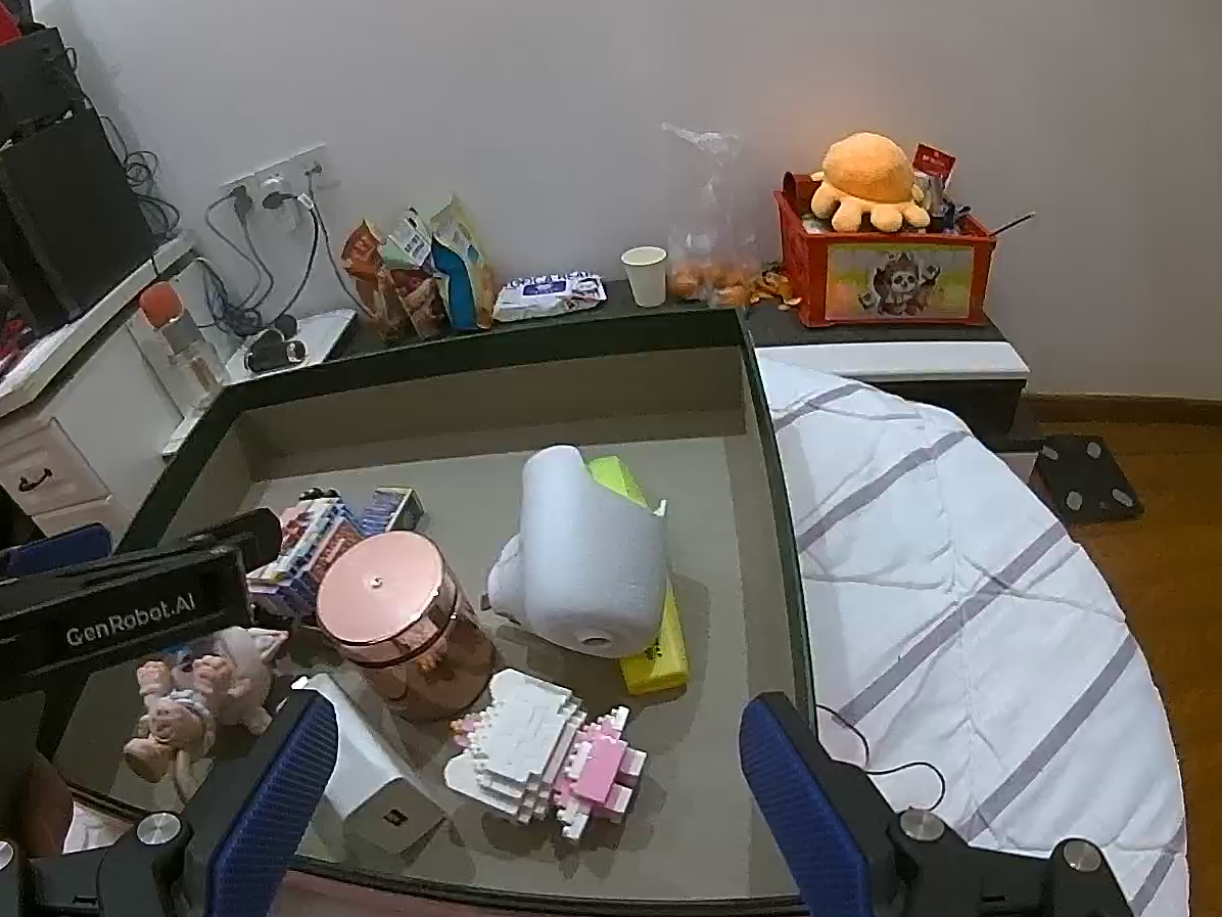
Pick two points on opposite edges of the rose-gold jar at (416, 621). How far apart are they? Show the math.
True size ≈ 4.0 cm
Edges: (359, 667), (459, 588)
Apparent size = √((459 − 359)² + (667 − 588)²) = 127 px
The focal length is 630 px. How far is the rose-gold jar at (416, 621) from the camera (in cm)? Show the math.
Depth = focal length × true size ÷ apparent size = 630 × 4.0 ÷ 127 = 19.8 cm
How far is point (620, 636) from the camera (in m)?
0.18
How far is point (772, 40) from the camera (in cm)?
71.6
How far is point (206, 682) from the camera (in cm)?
19.5
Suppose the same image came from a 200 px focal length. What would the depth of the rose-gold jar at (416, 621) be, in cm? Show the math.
Depth = focal length × true size ÷ apparent size = 200 × 4.0 ÷ 127 = 6.3 cm
